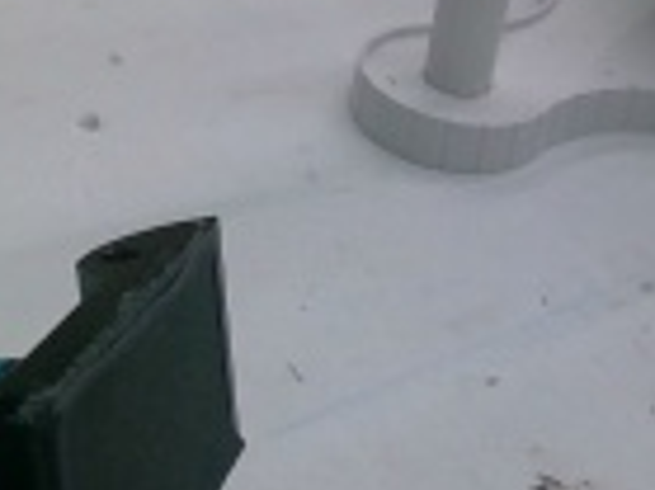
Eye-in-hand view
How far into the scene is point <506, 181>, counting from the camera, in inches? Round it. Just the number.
11

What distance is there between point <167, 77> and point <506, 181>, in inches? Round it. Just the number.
4

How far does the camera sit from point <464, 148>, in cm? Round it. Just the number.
28

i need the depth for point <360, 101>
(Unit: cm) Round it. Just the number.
29

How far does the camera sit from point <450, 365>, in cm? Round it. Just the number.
22

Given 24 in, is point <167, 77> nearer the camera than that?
Yes

